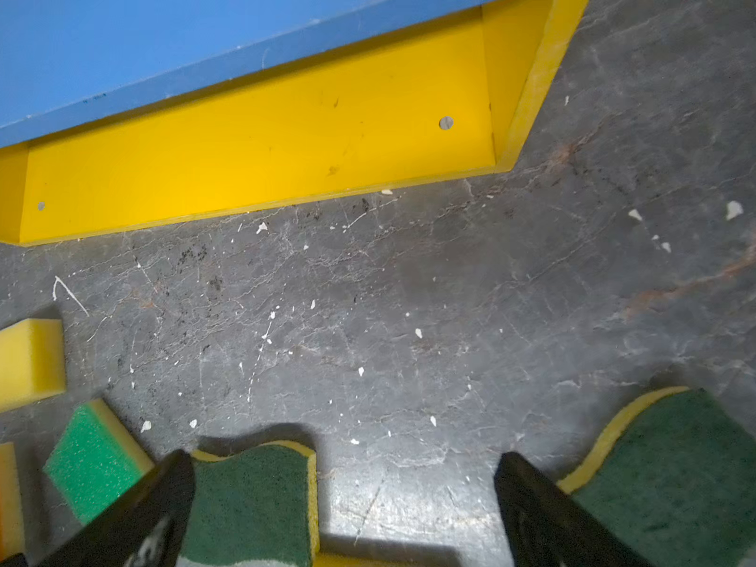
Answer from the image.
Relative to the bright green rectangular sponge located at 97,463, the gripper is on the right.
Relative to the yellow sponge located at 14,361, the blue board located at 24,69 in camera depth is closer.
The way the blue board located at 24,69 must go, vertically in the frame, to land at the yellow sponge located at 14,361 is down.
